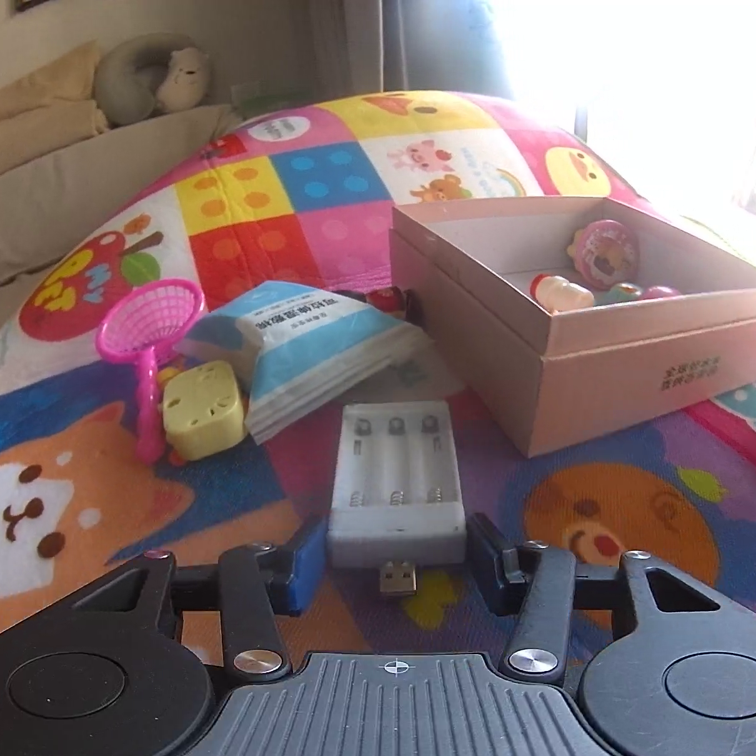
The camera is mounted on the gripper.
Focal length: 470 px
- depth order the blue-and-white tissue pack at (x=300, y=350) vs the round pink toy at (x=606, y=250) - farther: round pink toy
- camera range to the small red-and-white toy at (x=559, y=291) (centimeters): 28
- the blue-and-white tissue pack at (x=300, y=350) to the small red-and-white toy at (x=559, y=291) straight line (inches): 7
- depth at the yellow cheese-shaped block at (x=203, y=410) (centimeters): 19
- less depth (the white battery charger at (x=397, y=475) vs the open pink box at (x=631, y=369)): white battery charger
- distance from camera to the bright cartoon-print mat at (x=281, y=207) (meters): 0.38
